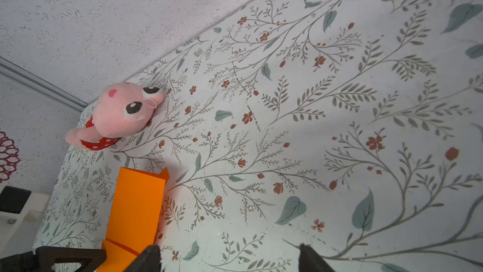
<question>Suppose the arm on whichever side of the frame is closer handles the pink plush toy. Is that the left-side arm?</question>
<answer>Yes.</answer>
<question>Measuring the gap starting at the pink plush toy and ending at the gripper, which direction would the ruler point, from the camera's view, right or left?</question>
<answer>Right.</answer>
